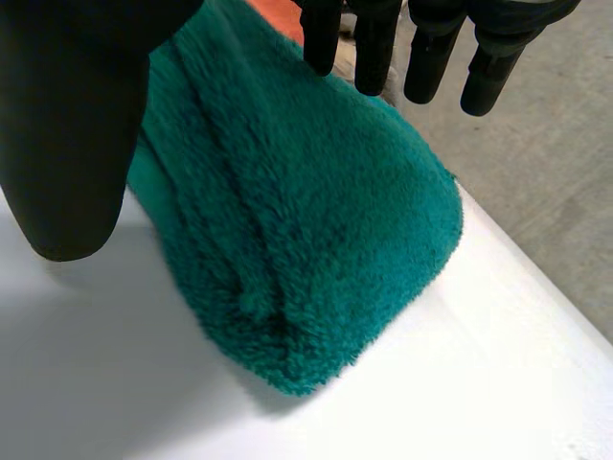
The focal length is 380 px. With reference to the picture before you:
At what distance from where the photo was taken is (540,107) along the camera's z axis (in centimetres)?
70.5

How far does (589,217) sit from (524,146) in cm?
17.1

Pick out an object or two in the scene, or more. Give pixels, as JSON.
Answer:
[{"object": "green towel", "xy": [316, 212]}]

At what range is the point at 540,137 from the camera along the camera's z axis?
70.1 centimetres

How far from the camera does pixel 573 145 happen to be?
26.24 inches

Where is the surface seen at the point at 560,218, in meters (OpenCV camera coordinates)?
(0.462, -0.016, 0.671)

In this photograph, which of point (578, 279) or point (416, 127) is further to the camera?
point (416, 127)

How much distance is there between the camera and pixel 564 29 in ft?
2.259

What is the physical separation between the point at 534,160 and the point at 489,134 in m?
0.102

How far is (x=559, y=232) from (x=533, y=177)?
0.111 metres

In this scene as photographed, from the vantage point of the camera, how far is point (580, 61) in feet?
2.193

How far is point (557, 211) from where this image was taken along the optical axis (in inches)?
26.54

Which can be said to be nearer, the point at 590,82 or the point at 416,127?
the point at 590,82

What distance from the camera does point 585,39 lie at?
66.7cm

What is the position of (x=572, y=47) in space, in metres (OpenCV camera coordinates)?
(0.489, -0.326, 0.679)

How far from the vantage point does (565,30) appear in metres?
0.687

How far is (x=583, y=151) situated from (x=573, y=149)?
0.017 metres
